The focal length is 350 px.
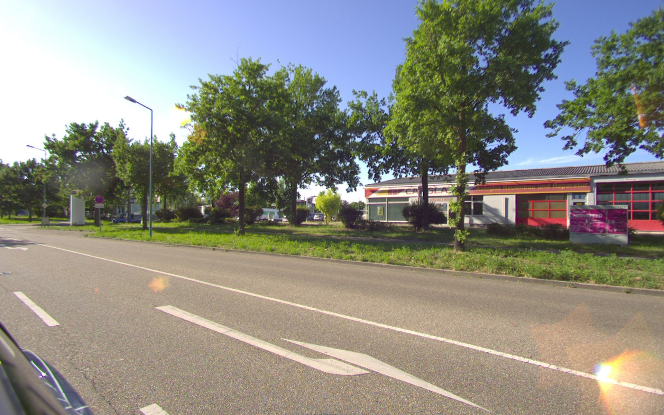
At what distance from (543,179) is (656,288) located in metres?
22.1

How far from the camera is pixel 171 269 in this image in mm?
10021

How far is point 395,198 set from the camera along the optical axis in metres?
35.1

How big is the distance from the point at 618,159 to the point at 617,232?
20.0 ft

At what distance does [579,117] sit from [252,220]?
2735 cm

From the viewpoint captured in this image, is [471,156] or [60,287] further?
[471,156]

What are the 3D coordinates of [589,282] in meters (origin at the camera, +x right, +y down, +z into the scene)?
(6.12, 1.72, 8.05)

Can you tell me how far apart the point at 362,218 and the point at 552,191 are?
48.5 feet

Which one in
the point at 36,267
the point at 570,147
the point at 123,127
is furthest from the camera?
the point at 123,127

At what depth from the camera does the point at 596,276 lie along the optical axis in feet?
26.4

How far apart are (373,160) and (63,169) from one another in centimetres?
2885

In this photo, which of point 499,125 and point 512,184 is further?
point 512,184

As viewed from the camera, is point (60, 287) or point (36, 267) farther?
point (36, 267)

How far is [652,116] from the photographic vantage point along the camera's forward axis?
14.3 m

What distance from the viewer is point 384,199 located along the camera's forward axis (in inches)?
1431

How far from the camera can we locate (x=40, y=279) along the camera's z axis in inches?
318

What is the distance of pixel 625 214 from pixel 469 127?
9.01 meters

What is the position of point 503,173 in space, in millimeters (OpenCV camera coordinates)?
(17633, -3215, 34455)

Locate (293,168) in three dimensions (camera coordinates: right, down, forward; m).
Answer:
(-1.76, -1.92, 18.14)

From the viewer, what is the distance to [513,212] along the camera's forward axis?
93.1 feet

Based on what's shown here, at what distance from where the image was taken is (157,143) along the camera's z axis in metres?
27.1

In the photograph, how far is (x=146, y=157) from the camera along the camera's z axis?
26.7 metres

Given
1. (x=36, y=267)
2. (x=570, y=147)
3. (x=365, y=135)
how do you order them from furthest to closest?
(x=365, y=135) > (x=570, y=147) > (x=36, y=267)
